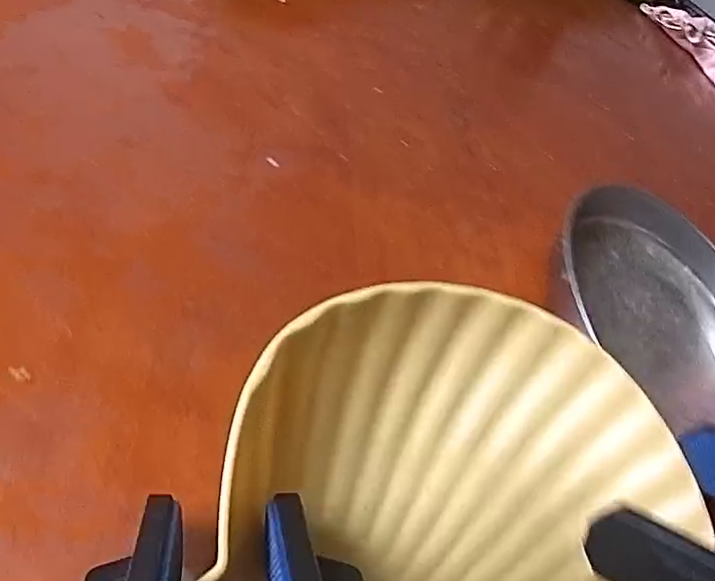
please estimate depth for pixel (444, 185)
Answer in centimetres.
Looking through the camera, pixel (444, 185) is about 23.5 cm away.
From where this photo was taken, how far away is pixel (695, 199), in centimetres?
Relative to the camera, pixel (695, 199) sits at a depth of 34.6 cm.
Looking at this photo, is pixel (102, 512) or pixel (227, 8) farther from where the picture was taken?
Of the pair pixel (102, 512) and pixel (227, 8), the one farther out is pixel (227, 8).
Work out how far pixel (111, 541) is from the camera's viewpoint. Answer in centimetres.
The z-distance from the camera to pixel (111, 541) is 11.7 cm.
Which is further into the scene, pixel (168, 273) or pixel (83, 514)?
Of pixel (168, 273) and pixel (83, 514), the camera is farther from pixel (168, 273).
